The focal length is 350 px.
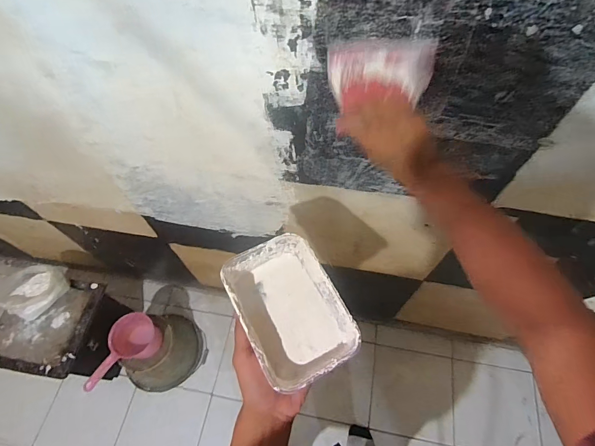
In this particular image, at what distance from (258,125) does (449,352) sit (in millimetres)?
1252

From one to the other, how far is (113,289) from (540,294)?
1.582 metres

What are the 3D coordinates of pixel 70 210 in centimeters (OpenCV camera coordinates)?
(-69.0, -3.8, 105.8)

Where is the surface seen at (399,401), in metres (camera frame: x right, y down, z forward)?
(0.396, 0.697, 1.356)

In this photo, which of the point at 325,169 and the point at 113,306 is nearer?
the point at 325,169

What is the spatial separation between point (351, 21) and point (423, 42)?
0.281 feet

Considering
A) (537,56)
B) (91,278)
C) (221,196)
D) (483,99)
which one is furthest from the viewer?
(91,278)

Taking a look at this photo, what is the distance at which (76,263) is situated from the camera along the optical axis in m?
1.602

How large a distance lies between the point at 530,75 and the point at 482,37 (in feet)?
0.271

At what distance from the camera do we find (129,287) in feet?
5.041

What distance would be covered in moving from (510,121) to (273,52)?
13.02 inches

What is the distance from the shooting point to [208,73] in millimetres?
491

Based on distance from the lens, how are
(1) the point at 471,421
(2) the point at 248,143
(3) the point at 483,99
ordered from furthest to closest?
(1) the point at 471,421 > (2) the point at 248,143 > (3) the point at 483,99

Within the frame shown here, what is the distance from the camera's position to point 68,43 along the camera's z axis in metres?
0.487

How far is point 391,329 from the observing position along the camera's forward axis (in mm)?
1450

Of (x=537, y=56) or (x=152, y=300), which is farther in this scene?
(x=152, y=300)

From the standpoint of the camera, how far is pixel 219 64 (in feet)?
1.563

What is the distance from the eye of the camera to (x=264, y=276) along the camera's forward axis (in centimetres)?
47.4

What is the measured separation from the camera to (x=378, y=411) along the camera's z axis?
1337mm

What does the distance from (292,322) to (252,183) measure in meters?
0.361

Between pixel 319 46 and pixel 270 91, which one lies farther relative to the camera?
pixel 270 91

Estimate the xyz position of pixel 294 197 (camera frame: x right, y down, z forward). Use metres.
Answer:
(-0.007, -0.055, 0.739)

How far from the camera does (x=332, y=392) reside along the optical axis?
4.368 feet
